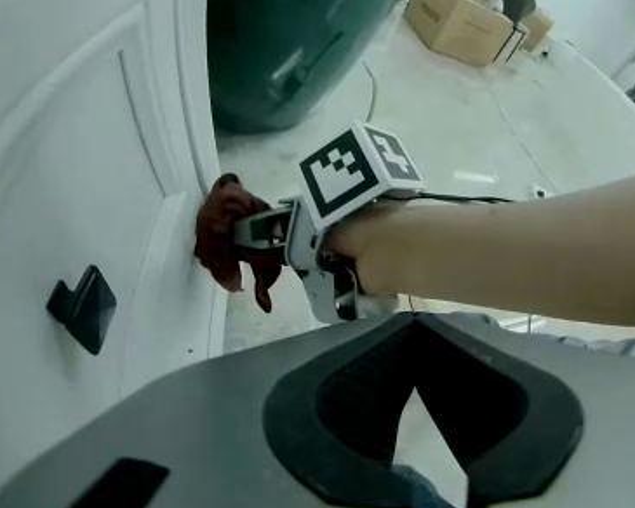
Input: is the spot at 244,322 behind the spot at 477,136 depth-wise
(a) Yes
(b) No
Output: b
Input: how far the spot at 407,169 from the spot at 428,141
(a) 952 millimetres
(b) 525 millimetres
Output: a
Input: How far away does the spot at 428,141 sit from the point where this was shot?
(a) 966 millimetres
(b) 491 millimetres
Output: a
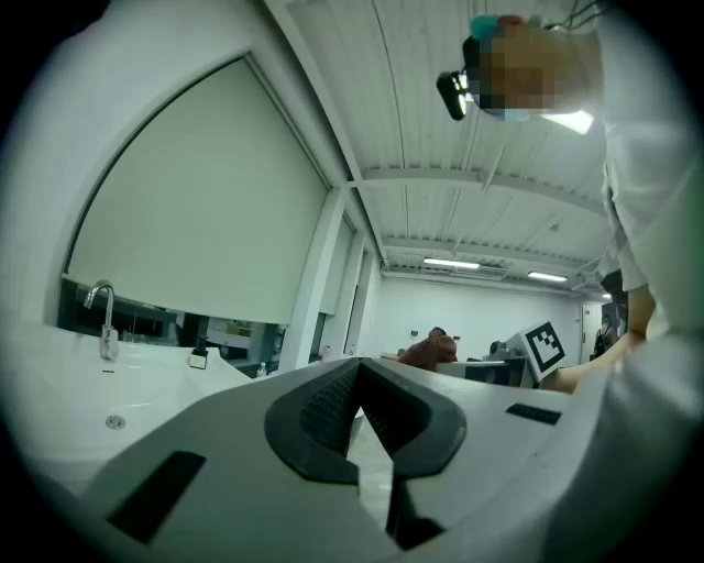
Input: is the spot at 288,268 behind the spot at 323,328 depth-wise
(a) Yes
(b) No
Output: b
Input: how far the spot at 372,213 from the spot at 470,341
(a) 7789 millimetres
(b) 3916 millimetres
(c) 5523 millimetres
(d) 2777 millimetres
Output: b
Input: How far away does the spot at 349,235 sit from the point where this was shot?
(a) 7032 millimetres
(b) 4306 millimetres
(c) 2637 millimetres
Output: c
